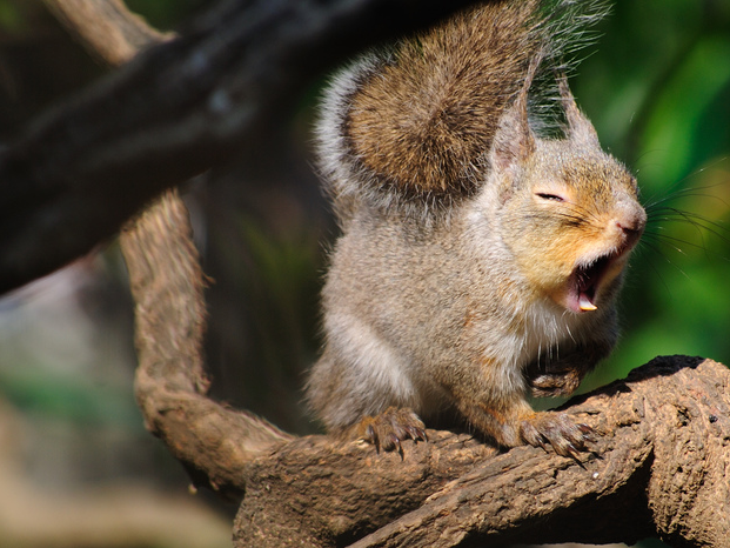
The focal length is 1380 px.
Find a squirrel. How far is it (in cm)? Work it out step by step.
Position in the image: (468, 229)
Endpoints: (443, 425), (497, 2)
Span in the image = √((497 − 443)² + (425 − 2)²) = 426 px
Real span ≈ 15.6 cm
Depth = focal length × real span / span in the image = 1380 × 15.6 / 426 = 50.5 cm
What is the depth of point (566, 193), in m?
0.489
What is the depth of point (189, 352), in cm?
53.7
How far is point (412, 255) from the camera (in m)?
0.514
